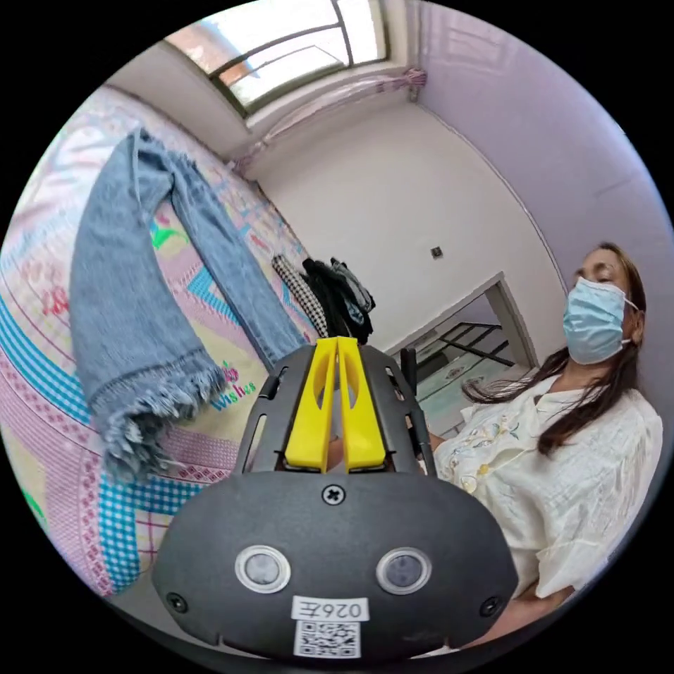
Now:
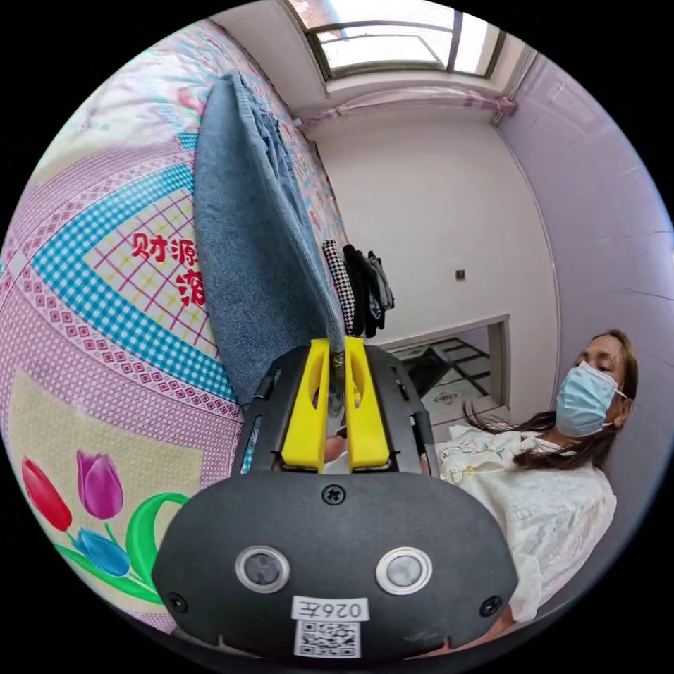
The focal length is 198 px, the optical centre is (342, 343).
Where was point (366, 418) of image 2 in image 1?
moved
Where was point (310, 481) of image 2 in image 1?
on the gripper
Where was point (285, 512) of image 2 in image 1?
on the gripper
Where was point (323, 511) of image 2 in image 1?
on the gripper
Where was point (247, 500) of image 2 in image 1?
on the gripper
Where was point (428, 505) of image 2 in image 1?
on the gripper
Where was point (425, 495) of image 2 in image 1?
on the gripper
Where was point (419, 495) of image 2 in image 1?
on the gripper
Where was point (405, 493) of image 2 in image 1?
on the gripper
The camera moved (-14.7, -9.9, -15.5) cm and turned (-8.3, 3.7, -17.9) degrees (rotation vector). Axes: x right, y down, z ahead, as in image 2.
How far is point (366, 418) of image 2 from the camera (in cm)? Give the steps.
In image 1: it moved, so can't triangulate
Depth by eye ≈ 7.6 cm
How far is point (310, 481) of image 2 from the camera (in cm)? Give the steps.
In image 1: it moves with the camera, so can't triangulate
Depth by eye ≈ 4.9 cm
